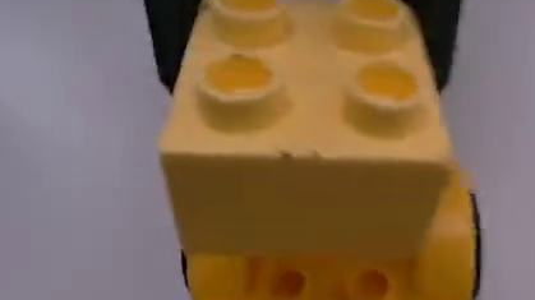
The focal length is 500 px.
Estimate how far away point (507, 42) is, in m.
0.19
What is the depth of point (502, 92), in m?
0.17
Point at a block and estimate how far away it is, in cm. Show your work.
Position in the image: (304, 194)
Edges: (168, 118), (444, 124)
Span in the image = sqrt((444 - 168)^2 + (124 - 118)^2) = 276 px
Actual span ≈ 3.1 cm
Depth = focal length * actual span / span in the image = 500 * 3.1 / 276 = 5.6 cm
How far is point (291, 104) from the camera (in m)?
0.06
